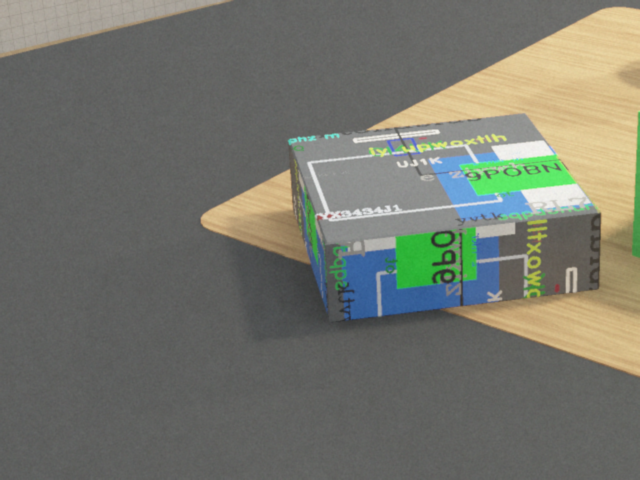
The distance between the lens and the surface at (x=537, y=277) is 696 millimeters.
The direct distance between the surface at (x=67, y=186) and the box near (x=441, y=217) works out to 254 millimeters.
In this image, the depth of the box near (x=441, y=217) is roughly 689 millimeters.
